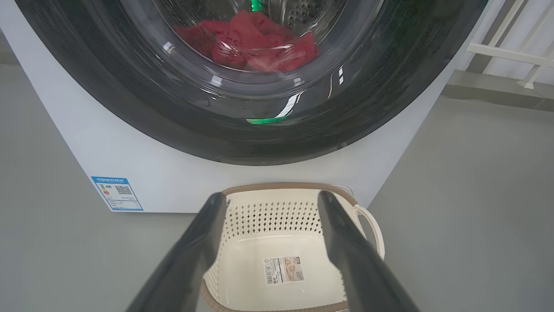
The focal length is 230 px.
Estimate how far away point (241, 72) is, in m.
0.374
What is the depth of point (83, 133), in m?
0.370
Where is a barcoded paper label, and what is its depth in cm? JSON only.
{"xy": [283, 269], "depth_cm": 49.6}
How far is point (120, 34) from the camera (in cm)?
26.2
